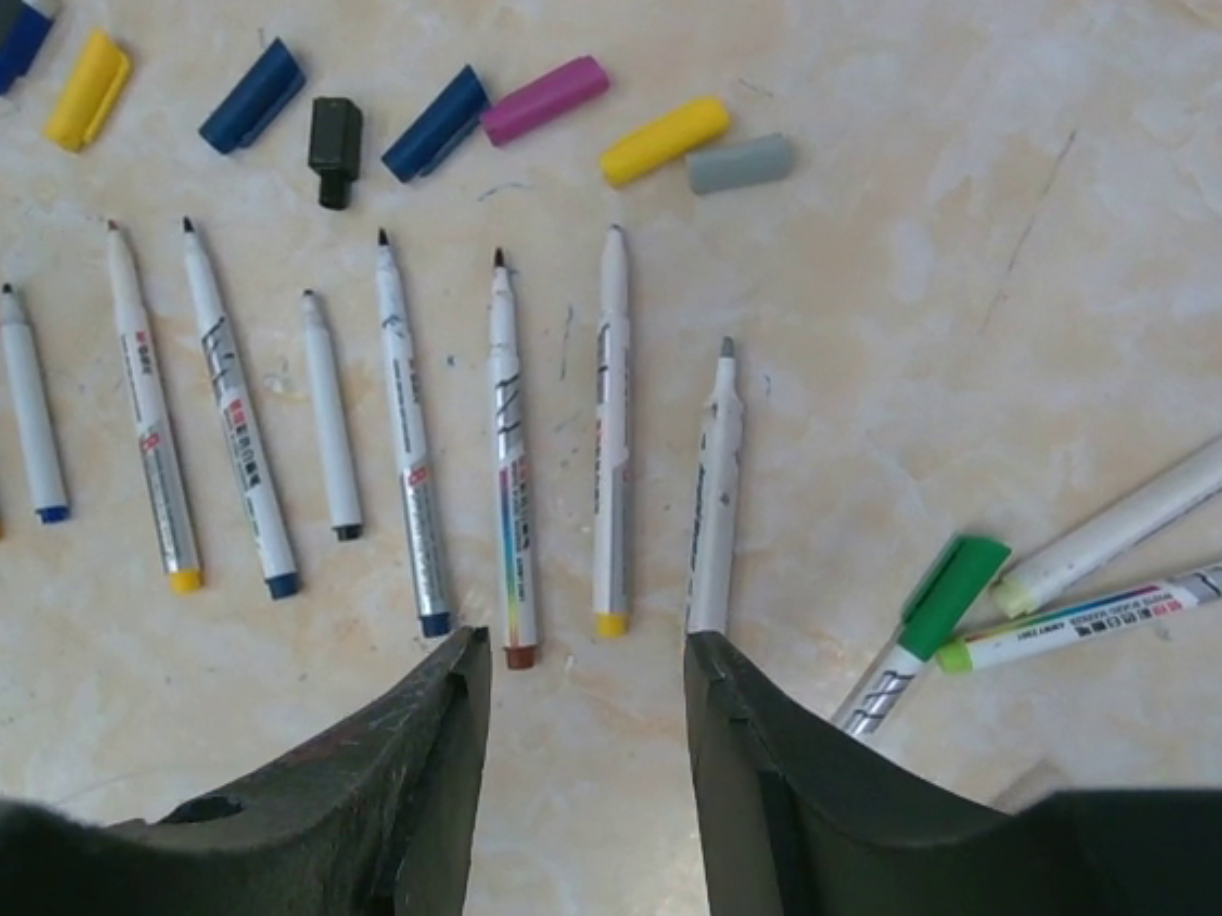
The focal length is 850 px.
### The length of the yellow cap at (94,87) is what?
4 cm.

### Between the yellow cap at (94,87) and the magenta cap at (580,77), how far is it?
17 cm.

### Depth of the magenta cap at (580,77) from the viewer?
27 cm.

